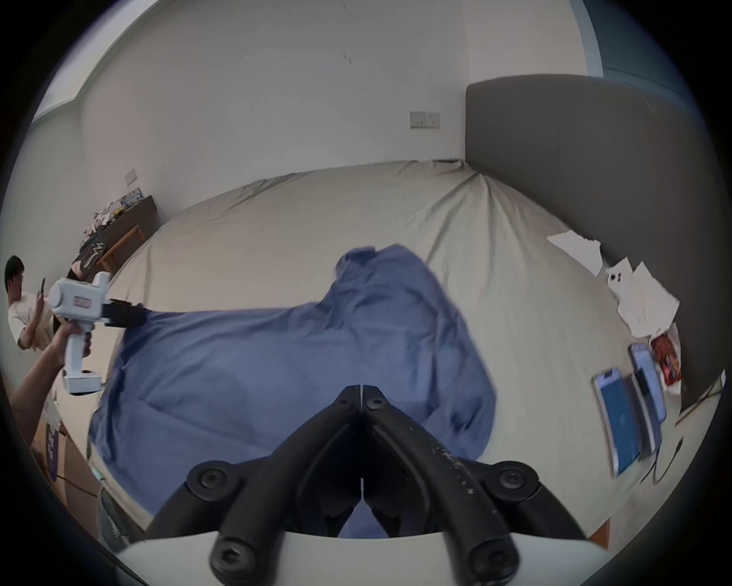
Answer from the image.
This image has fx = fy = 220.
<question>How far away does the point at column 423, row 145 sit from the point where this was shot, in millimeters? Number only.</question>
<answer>1053</answer>
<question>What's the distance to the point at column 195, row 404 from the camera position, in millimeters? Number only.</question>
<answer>204</answer>
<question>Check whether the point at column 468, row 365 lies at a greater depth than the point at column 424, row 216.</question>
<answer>no</answer>
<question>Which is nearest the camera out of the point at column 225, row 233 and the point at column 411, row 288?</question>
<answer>point at column 411, row 288</answer>
